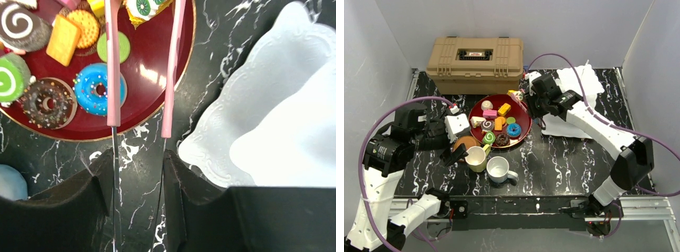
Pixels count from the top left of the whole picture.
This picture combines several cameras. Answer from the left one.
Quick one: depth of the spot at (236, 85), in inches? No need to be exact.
The camera sees the spot at (236, 85) at a depth of 12 inches.
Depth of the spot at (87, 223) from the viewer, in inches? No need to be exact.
The camera is separated from the spot at (87, 223) by 3 inches.
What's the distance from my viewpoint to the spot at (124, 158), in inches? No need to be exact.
The spot at (124, 158) lies at roughly 13 inches from the camera.
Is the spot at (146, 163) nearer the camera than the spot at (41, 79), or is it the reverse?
Between the spot at (41, 79) and the spot at (146, 163), the nearer to the camera turns out to be the spot at (41, 79).
